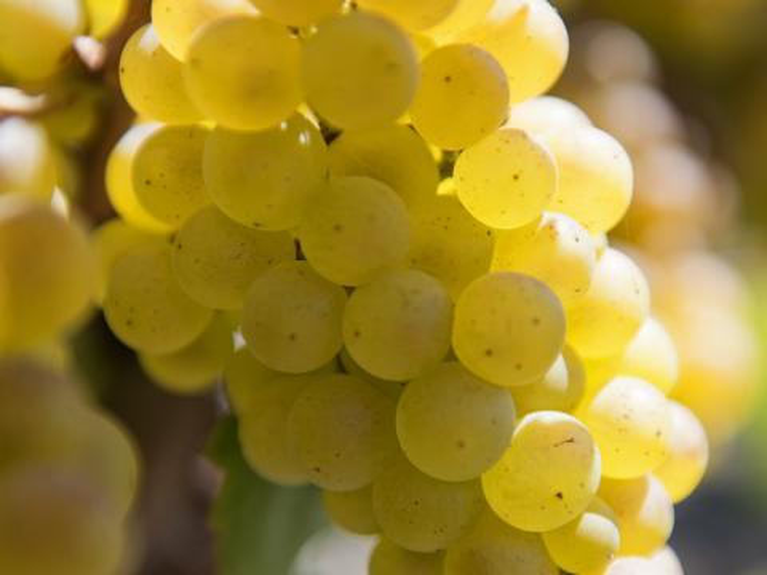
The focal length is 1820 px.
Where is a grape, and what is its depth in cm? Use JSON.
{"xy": [224, 257], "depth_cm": 21.8}
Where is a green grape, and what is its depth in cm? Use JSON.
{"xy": [266, 173], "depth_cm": 21.0}
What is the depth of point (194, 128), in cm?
22.6
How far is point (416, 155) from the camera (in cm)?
21.9
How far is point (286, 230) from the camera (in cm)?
22.2
